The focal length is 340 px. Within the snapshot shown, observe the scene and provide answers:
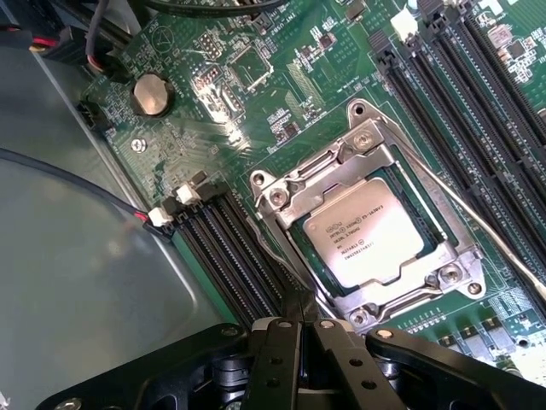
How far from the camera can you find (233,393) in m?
0.10

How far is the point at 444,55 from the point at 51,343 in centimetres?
17.8

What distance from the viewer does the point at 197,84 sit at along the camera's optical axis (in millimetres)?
166

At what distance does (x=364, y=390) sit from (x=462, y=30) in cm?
13.3

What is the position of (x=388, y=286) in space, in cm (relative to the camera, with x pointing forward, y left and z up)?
(15.2, -5.3, -3.5)

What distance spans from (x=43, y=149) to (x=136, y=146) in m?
0.04

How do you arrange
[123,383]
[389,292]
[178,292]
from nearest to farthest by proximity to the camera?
1. [123,383]
2. [389,292]
3. [178,292]

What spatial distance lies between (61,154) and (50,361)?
0.10 m

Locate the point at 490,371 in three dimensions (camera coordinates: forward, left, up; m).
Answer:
(0.080, -0.053, -0.039)

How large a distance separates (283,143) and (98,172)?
0.320ft

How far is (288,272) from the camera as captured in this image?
17.1cm

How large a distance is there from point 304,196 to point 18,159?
0.397 feet

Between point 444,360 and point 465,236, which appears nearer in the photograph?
point 444,360

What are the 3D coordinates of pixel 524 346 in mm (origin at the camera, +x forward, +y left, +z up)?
(147, -112, -61)

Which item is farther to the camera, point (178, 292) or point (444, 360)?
point (178, 292)

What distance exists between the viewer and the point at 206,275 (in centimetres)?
18.3

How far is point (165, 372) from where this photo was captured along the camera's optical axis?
0.08m

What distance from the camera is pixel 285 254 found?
0.17m

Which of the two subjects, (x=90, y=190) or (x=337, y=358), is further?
(x=90, y=190)

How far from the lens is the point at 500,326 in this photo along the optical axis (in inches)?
5.82

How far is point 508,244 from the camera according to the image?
0.14 meters

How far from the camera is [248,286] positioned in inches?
6.95

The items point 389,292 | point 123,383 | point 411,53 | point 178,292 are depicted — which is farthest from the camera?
point 178,292
